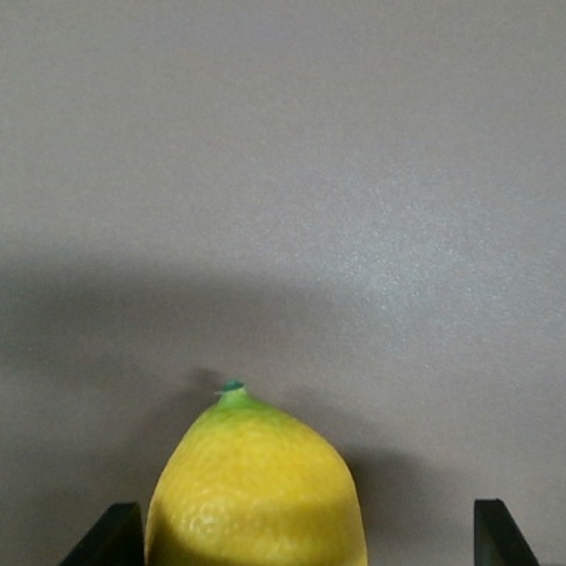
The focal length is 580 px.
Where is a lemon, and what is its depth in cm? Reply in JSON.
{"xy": [257, 547], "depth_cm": 13.4}
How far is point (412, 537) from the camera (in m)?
0.20
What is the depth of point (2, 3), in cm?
17.6
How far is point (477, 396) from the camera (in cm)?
19.7
